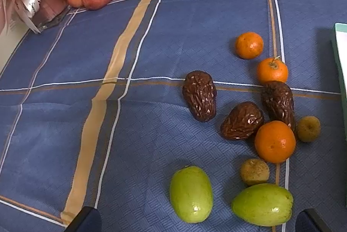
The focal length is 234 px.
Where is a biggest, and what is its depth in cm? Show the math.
Pixel: (274, 141)
Edges: (265, 123), (284, 161)
Size in the image = sqrt((284 - 265)^2 + (161 - 123)^2) = 42 px
Physical size: about 3.8 cm
Depth = focal length * physical size / size in the image = 234 * 3.8 / 42 = 21.2 cm
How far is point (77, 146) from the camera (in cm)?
26.8
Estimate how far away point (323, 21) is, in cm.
27.1
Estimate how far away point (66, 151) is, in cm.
27.0
